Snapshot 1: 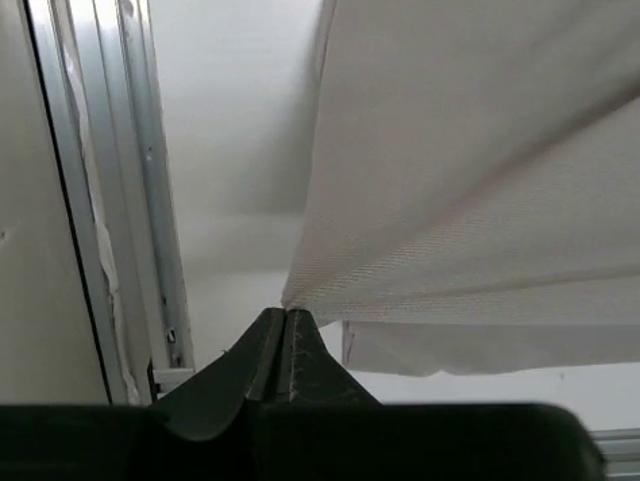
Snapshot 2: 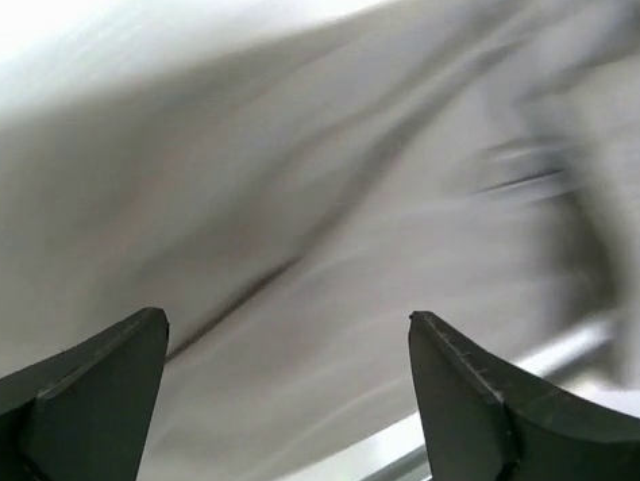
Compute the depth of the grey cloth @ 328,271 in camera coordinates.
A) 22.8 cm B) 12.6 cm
A
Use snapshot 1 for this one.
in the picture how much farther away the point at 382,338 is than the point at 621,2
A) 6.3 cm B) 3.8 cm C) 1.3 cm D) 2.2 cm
A
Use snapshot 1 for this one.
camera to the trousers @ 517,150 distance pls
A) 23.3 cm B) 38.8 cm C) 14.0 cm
A
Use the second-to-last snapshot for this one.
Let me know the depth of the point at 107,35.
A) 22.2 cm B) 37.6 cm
A
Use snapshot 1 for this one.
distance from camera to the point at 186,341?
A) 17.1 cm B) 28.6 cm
B
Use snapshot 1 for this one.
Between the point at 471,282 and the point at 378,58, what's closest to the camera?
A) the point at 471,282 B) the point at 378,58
B
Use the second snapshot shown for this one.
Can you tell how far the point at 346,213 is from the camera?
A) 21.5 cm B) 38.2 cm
A
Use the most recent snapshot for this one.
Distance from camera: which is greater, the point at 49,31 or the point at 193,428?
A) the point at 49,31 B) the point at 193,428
B
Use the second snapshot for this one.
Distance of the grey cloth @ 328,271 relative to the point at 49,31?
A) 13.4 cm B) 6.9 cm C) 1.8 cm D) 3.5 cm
A
